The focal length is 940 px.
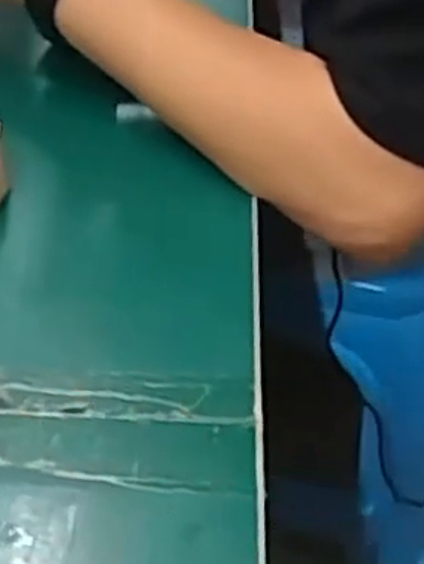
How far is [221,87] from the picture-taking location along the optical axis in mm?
486

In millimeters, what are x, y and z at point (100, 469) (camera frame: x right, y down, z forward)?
(-47, 79, 395)

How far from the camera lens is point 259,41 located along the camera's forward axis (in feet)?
1.614

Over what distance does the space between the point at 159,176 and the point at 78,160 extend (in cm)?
5.0

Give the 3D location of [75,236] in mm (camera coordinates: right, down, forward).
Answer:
(-83, -28, 563)

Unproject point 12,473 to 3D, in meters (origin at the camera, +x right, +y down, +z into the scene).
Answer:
(-0.083, 0.080, 0.390)

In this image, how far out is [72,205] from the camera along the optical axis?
1.835 ft

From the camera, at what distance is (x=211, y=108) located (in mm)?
492

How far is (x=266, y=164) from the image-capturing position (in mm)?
489

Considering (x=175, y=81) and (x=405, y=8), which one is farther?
(x=175, y=81)

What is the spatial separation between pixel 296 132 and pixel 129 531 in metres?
0.216

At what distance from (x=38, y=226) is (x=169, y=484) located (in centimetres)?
21.6

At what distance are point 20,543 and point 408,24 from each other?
0.288 m

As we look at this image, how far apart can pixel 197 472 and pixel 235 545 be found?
36 millimetres

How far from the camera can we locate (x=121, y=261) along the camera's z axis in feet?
1.877

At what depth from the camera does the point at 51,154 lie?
55.5cm

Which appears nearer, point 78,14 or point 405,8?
point 405,8

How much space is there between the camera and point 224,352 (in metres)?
0.578

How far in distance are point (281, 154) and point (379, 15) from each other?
0.083 m

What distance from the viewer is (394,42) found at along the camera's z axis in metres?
0.443
